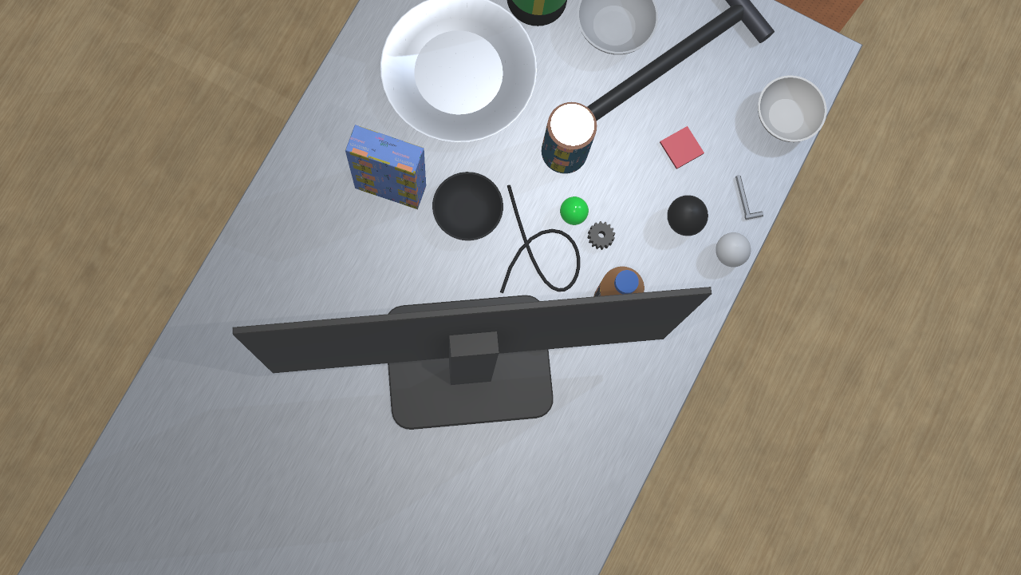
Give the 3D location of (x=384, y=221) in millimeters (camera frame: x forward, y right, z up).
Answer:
(1781, -176, 92)

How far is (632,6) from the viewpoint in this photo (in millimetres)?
1851

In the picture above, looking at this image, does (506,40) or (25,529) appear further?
(25,529)

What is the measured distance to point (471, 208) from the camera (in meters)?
1.787

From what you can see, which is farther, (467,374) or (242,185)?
(242,185)

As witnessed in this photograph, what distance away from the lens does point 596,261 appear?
5.856 feet

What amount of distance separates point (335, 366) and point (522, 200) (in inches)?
14.39

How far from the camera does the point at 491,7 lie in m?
1.828

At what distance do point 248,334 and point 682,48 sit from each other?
0.810 metres

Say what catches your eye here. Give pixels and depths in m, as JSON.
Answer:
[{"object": "monitor", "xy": [471, 348], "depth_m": 1.470}, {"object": "bowl", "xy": [617, 24], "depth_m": 1.851}]

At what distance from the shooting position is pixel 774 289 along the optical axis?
253.0 centimetres

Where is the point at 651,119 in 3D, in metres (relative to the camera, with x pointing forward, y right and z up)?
(1.829, 0.202, 0.241)

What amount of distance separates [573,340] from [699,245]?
0.946 ft

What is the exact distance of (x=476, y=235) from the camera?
1.769m

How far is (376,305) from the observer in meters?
1.758

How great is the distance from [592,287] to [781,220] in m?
0.901

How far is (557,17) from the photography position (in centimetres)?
184.3

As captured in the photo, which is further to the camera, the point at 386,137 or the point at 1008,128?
the point at 1008,128
